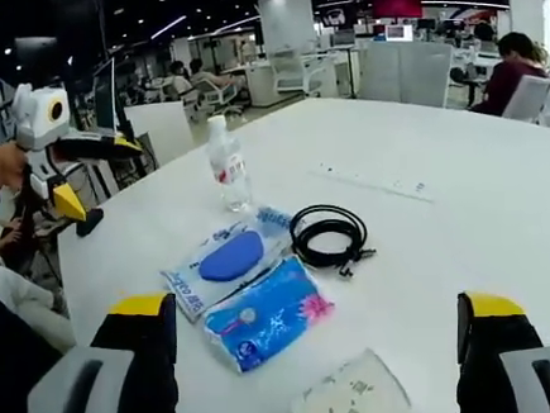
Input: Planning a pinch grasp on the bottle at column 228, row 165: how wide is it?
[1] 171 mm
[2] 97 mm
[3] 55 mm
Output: [3] 55 mm
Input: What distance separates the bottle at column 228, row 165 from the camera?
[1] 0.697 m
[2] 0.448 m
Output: [2] 0.448 m
